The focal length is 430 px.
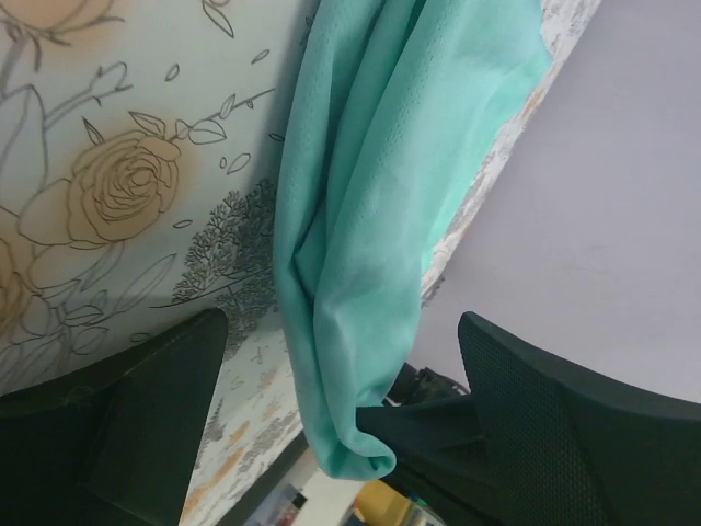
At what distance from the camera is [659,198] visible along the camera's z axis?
2.107 feet

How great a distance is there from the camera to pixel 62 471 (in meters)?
0.065

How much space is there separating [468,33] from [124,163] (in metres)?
0.110

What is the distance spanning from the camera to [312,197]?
13.1 cm

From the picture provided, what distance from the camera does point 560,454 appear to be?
7.9 centimetres

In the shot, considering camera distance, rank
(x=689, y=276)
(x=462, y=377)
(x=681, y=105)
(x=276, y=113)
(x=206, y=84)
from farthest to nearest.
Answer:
(x=462, y=377) > (x=689, y=276) > (x=681, y=105) > (x=276, y=113) > (x=206, y=84)

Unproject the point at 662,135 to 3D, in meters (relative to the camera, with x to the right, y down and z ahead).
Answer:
(0.463, -0.190, 0.613)

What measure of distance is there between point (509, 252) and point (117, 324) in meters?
0.771

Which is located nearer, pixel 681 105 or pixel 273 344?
pixel 273 344

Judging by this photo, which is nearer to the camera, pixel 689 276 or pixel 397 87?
pixel 397 87

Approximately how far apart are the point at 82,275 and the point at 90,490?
43 millimetres

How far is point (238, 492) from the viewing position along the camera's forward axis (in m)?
0.366

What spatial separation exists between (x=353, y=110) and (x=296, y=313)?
6.8 centimetres

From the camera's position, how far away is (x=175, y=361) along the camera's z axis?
0.108 metres

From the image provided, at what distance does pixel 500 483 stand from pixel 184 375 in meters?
0.087

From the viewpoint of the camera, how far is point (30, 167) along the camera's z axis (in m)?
0.070

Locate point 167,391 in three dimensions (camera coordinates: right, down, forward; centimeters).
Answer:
(-4.2, 3.0, 10.3)

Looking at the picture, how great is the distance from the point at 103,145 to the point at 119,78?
1.3cm

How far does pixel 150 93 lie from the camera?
8.1cm

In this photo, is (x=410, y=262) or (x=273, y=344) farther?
(x=273, y=344)

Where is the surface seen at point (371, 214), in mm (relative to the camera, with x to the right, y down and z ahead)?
(9, -16, 134)

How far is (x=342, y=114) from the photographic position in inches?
5.04

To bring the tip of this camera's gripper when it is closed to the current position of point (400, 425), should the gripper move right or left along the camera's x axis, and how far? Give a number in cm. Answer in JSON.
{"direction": "right", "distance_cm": 2.7}

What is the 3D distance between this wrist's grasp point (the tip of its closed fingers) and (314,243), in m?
0.028

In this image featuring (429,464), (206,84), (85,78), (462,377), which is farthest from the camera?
(462,377)

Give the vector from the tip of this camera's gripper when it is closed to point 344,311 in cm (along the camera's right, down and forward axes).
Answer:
(0.2, -0.2, 0.2)

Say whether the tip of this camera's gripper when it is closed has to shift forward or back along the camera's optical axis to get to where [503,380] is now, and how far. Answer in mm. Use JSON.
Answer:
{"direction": "back", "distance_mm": 43}
